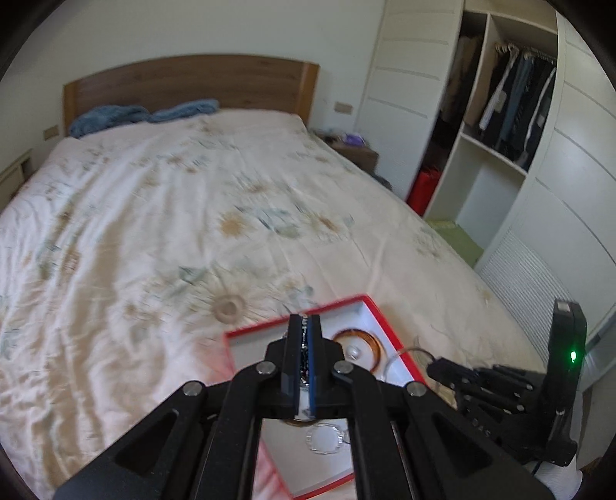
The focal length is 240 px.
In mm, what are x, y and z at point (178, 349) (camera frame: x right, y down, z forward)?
(-159, 112, 250)

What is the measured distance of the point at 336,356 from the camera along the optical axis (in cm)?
9.0

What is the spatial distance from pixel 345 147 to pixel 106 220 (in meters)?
1.567

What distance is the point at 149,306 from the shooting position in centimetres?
28.2

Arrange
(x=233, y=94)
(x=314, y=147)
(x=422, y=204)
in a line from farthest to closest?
(x=422, y=204)
(x=233, y=94)
(x=314, y=147)

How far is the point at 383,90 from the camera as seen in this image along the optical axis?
141.9cm

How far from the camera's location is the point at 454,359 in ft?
0.984

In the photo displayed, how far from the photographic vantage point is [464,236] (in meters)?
1.533

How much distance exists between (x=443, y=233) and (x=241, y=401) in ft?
5.693

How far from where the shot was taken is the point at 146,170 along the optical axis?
1.913 feet

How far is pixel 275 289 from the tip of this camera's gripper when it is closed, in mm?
224

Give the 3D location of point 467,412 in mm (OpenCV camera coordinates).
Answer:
(116, 110, 112)

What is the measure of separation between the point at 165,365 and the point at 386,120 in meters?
1.899

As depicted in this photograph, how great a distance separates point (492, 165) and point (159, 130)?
2.102 meters

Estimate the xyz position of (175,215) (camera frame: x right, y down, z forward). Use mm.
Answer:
(-275, -92, 445)

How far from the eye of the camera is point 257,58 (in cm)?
111.8

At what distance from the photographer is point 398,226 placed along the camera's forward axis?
568 millimetres

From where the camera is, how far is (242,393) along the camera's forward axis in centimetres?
6.1

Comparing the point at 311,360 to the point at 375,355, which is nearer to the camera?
the point at 311,360

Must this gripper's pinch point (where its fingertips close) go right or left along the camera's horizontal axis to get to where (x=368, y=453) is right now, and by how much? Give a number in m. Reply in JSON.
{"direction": "right", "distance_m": 0.016}

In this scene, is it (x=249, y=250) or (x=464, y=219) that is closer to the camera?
(x=249, y=250)

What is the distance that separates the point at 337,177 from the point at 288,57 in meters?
1.237

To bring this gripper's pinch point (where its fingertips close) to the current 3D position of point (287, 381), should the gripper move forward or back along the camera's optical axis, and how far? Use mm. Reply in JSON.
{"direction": "back", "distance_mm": 56}

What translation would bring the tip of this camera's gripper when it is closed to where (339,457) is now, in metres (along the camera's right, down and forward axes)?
(0.039, 0.186, 0.062)

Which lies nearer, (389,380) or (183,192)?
(389,380)

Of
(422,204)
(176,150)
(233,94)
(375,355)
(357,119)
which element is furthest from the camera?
(357,119)

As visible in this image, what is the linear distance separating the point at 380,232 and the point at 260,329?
371mm
